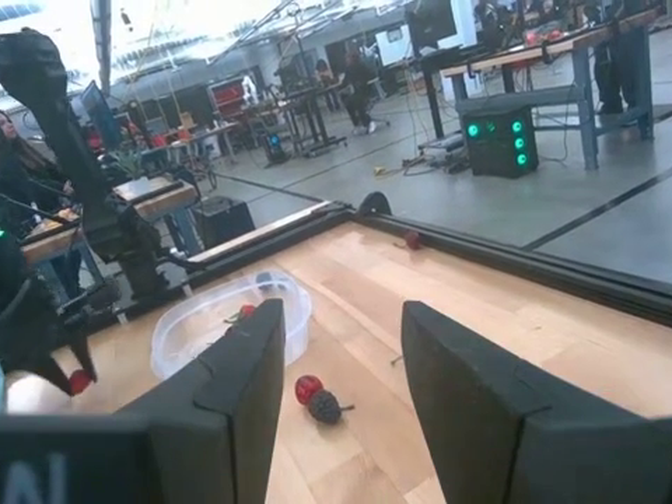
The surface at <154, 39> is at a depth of 433cm.
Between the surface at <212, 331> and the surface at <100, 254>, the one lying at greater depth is the surface at <100, 254>.
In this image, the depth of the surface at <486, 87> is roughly 358cm.
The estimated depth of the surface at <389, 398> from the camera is 37cm.
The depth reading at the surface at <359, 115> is 487cm.
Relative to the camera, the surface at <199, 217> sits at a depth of 225cm.
